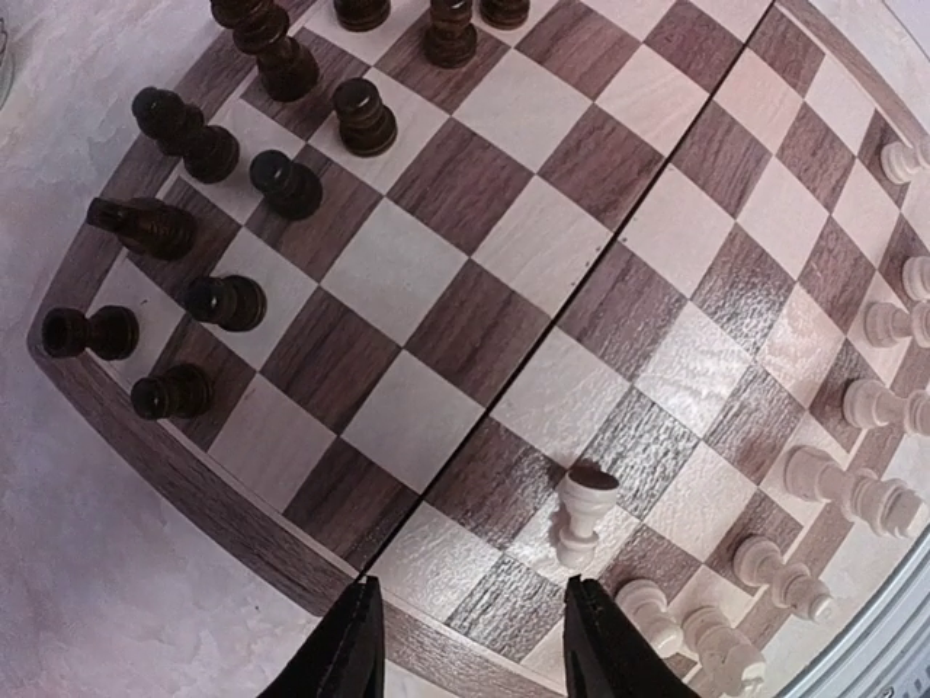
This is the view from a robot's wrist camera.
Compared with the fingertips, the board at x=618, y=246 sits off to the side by 0.042 m right.
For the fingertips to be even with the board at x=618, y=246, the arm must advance 0.076 m.
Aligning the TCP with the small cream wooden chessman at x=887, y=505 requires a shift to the right.
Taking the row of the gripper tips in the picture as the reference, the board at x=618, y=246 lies above it.
